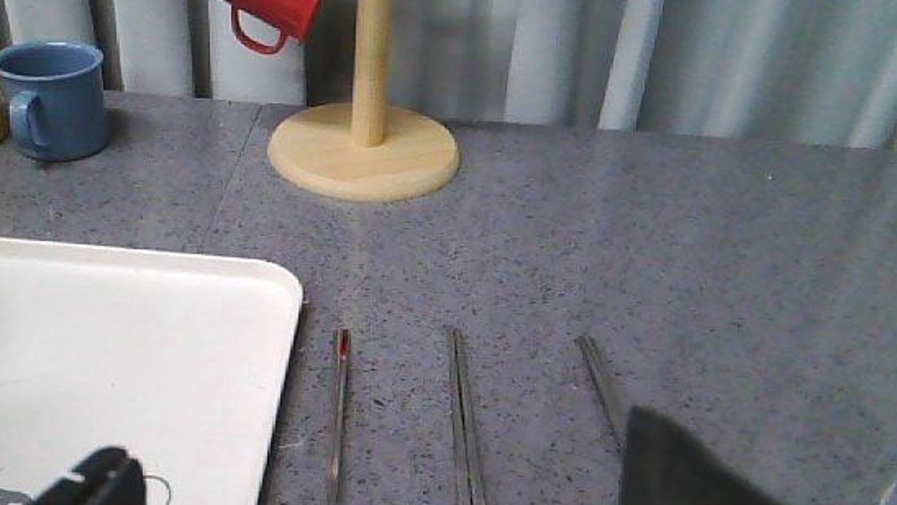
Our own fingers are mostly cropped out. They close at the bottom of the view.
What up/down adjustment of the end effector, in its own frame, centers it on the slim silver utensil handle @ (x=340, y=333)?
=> 11.7 centimetres down
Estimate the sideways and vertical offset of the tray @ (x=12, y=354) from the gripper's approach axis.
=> 19.2 centimetres left, 11.4 centimetres down
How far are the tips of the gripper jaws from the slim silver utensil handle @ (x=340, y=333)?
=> About 33.7 centimetres
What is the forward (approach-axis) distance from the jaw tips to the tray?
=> About 28.1 centimetres
